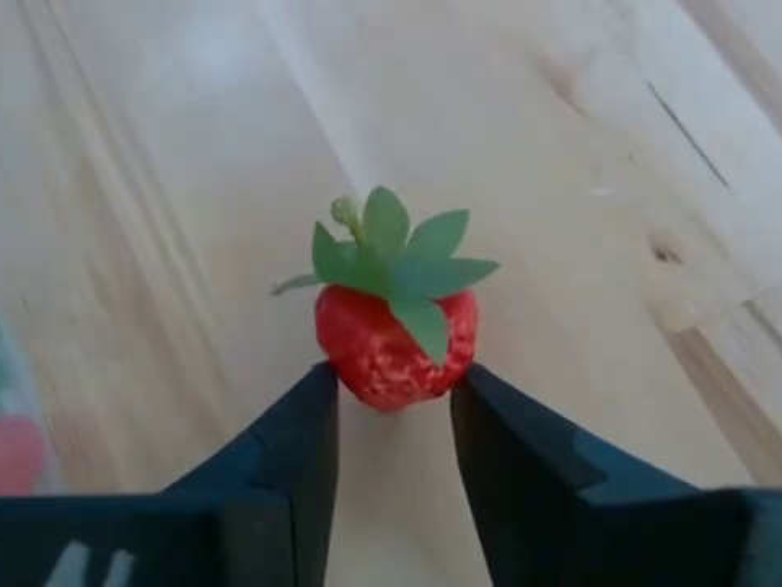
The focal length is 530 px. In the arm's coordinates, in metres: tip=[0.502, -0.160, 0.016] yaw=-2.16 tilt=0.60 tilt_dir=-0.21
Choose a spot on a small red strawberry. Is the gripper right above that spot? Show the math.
Small red strawberry: pixel (395, 333)
Going straight down, the gripper lands at: (400, 383)
Gap right in the picture ≈ 0.002 m
Gap up in the picture ≈ 0.008 m
Picture right, in the arm's axes = (cos(yaw), sin(yaw)) = (cos(-2.16), sin(-2.16)) = (-0.556, -0.831)
Picture up, in the arm's axes = (-sin(yaw), cos(yaw)) = (0.831, -0.556)
Move = gap right * picture right + gap up * picture up = 0.002 * (-0.556, -0.831) + 0.008 * (0.831, -0.556) = (0.006, -0.006) m
Goal = tip + move = (0.502, -0.160) + (0.006, -0.006) = (0.508, -0.166) m
Length of the move = sqrt(0.006^2 + (-0.006)^2) = 0.008 m
Lined up (within 0.02 m)? 0.008 < 0.02, so yes
